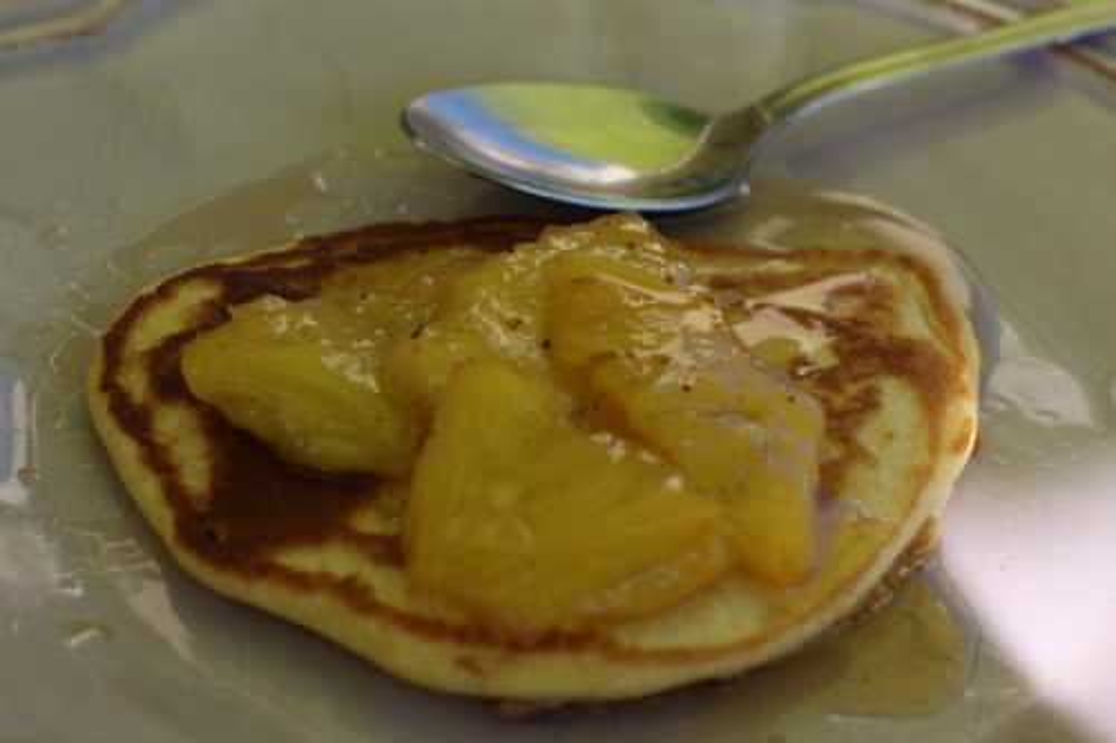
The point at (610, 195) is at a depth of 32 cm.
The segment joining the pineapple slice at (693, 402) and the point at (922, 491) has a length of 4 cm.
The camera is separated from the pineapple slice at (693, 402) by 25 cm.
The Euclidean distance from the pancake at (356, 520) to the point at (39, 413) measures 6 cm.
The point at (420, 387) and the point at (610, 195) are 8 cm apart.
